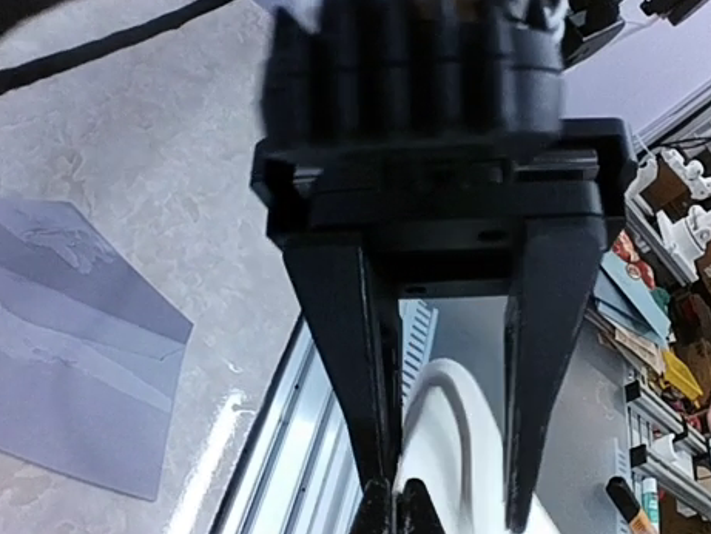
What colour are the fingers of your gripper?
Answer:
The gripper's fingers are black.
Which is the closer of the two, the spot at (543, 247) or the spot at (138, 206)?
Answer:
Going with the spot at (543, 247).
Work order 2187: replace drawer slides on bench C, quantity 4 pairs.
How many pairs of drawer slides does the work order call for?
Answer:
The work order calls for 4 pairs of drawer slides.
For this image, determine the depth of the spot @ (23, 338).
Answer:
Maybe 292 millimetres.
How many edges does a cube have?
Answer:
Twelve edges
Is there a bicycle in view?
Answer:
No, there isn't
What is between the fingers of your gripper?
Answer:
A white, curved object
